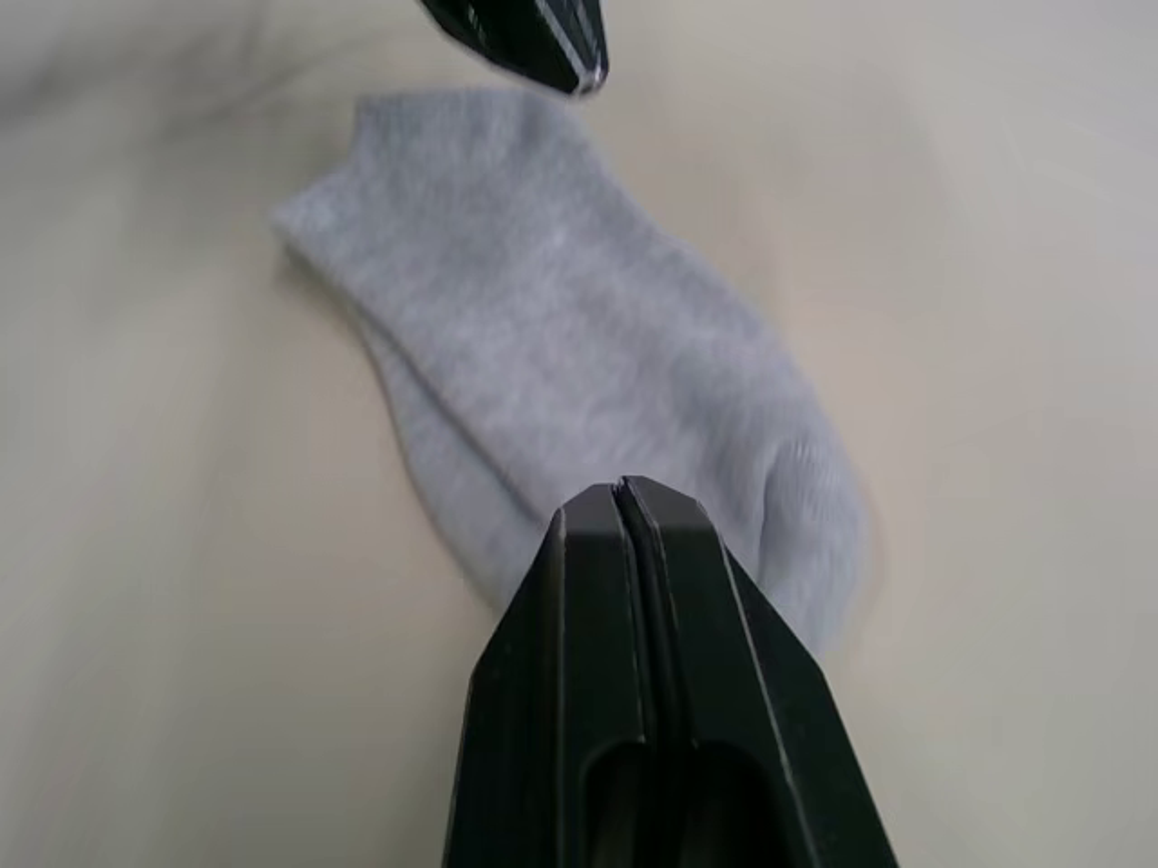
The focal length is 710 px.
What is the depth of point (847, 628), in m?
0.117
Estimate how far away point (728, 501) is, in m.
0.134
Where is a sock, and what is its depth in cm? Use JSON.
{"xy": [561, 353], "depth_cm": 16.5}
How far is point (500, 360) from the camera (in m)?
0.164
